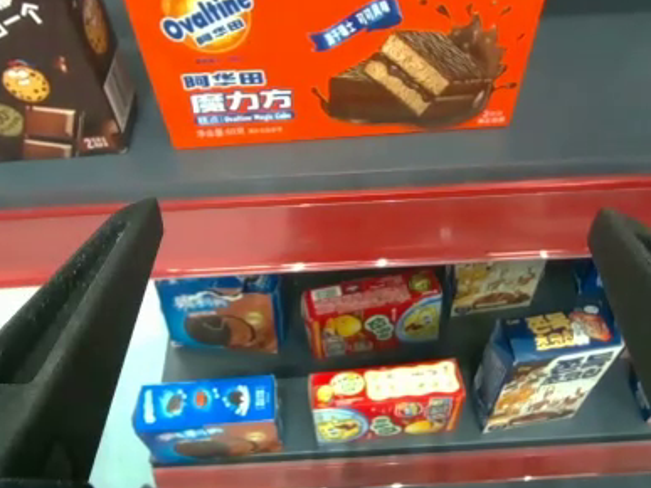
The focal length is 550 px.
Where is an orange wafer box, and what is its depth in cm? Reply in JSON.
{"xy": [332, 37], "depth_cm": 22.5}
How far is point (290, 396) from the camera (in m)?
0.58
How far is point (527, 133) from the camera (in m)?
0.26
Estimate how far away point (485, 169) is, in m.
0.25
